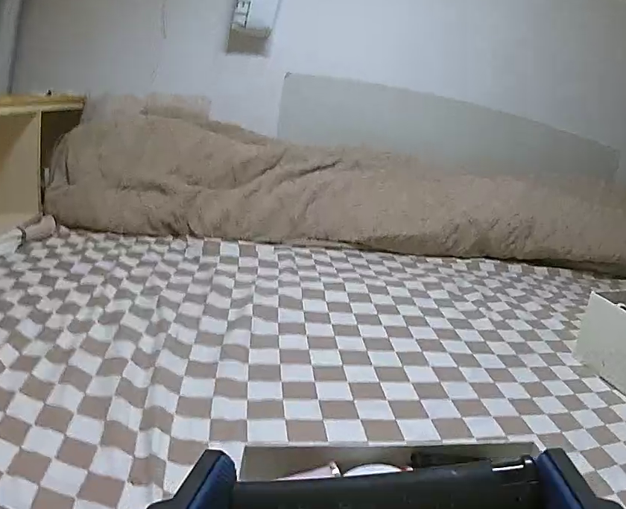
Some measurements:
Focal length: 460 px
Query: Work out how far the spot at x=196, y=59 is from the camera's viewpoint. In feet, please. Reply in plain English.
Result: In camera coordinates, the spot at x=196, y=59 has a depth of 4.0 ft.
Query: Which has more distance from the camera: the spot at x=262, y=101 or the spot at x=30, y=103? Reply in plain English.
Result: In terms of distance to the camera, between the spot at x=30, y=103 and the spot at x=262, y=101 the larger belongs to the spot at x=262, y=101.
Query: Please compute the straight-line distance between the spot at x=238, y=449 and the spot at x=262, y=101. In feet, please. Reply in plain English.
Result: The actual distance between the spot at x=238, y=449 and the spot at x=262, y=101 is close to 3.5 ft.
